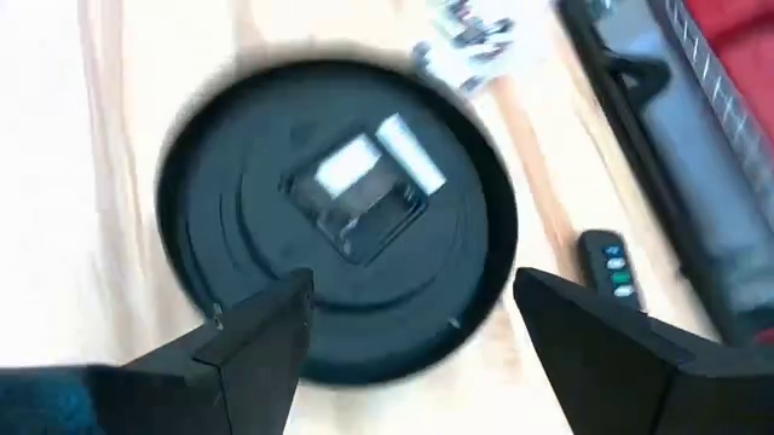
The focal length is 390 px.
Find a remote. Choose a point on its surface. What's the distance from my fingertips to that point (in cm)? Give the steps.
Where the fingertips would meet: pixel (421, 284), depth: about 10.9 cm
Remote: pixel (606, 265), depth: about 29.4 cm
Ahead = object depth - fingertip depth = 29.4 - 10.9 = 18.5 cm
Right of the fingertips: about 15.7 cm
Down from the fingertips: about 1.7 cm
Straight-line distance = sqrt(ahead^2 + right^2 + down^2) = sqrt(18.5^2 + 15.7^2 + 1.7^2) = 24.3 cm
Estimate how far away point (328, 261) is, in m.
0.206
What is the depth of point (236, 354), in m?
0.061
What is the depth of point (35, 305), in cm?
19.4
